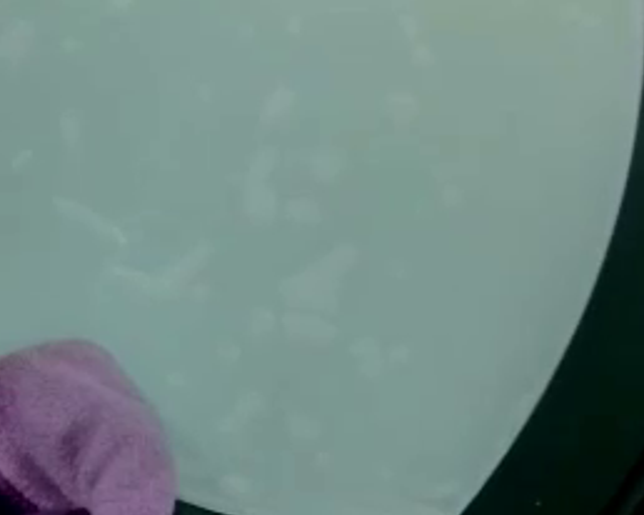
Input: Does the spot at (x=58, y=76) appear closer to the camera than the spot at (x=180, y=396) in this picture? (Y/N)
Output: Y
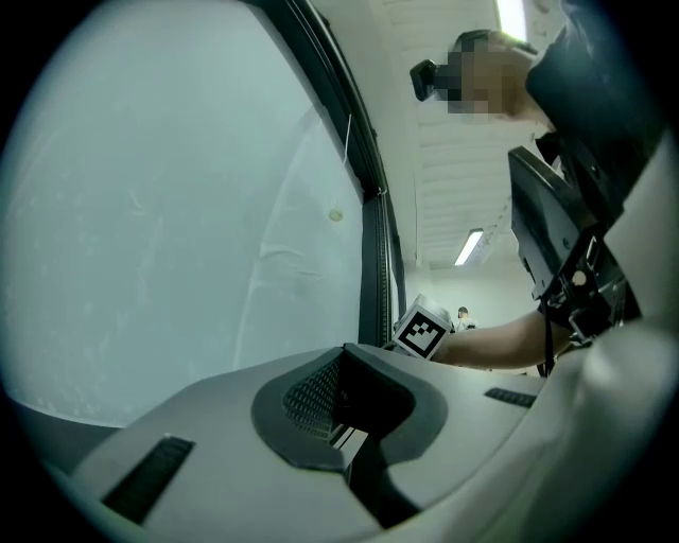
Input: Does the spot at (x=395, y=168) appear closer to the camera than the spot at (x=293, y=315) in this picture? (Y/N)
Output: N
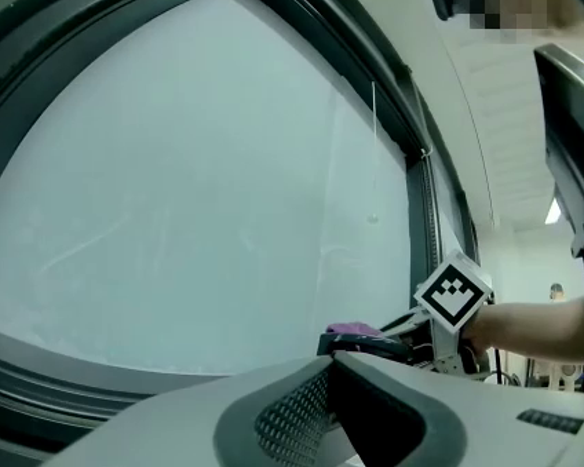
Input: Does the spot at (x=273, y=193) appear closer to the camera than the spot at (x=496, y=160) in this picture? (Y/N)
Output: Y
